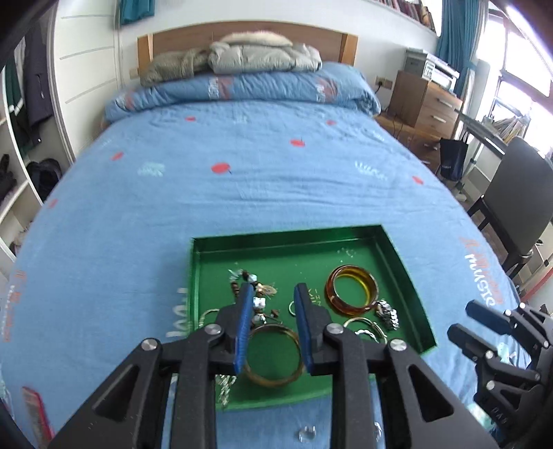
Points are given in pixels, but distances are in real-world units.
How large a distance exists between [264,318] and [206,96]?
103.4 cm

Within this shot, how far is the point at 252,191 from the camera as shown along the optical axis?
0.404 metres

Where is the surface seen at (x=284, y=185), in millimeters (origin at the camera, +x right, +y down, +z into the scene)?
(22, -95, 425)

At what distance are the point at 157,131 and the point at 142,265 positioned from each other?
585 millimetres

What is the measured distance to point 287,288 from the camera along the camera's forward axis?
273 millimetres

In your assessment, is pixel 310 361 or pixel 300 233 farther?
pixel 300 233

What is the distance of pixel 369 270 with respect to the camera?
30.1cm

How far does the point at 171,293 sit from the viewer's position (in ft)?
0.826

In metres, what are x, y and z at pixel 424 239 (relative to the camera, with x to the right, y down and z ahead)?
(0.311, 0.014, 0.359)

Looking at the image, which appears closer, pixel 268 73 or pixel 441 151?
pixel 268 73

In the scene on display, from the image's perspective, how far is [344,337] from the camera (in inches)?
2.83

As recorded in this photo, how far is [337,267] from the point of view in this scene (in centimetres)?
28.3

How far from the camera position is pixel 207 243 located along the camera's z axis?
11.29 inches

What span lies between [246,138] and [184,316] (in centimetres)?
51.0

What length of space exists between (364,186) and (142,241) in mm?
474

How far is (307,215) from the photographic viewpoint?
1.223 ft

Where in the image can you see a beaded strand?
(260, 303)

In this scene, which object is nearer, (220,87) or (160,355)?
(160,355)
